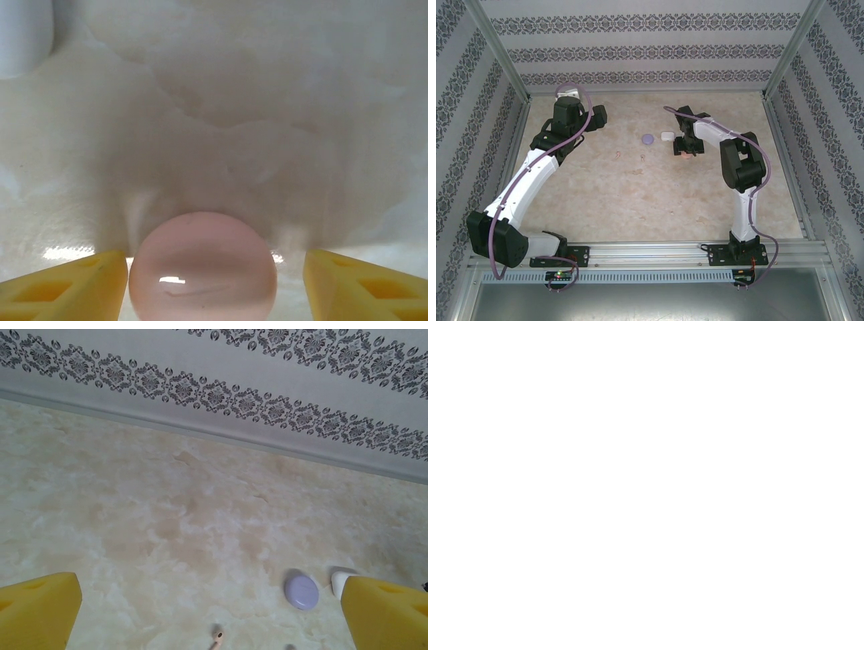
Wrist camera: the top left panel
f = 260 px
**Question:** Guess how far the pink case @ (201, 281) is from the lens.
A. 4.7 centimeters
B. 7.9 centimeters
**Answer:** B

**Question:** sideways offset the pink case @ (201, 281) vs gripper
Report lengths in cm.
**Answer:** left by 0.4 centimeters

